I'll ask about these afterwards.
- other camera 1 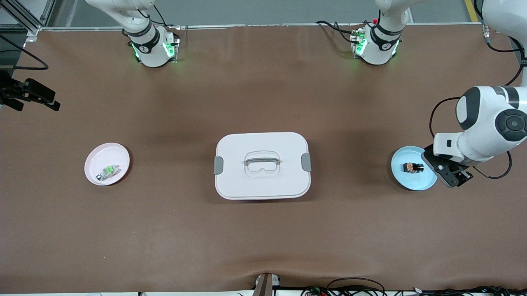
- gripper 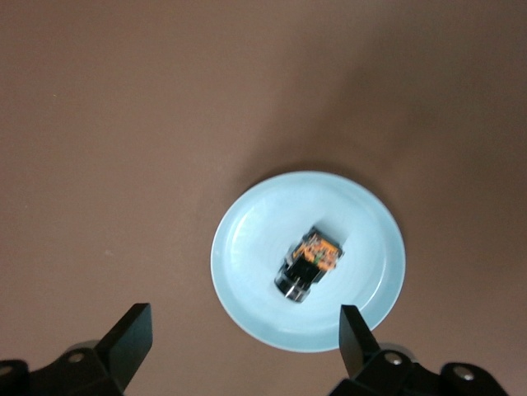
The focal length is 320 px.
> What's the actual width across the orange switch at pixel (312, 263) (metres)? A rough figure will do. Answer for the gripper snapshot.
0.04 meters.
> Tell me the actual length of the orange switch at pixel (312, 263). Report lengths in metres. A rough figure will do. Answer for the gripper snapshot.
0.07 meters.
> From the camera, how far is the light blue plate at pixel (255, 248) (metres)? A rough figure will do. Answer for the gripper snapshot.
0.32 meters.
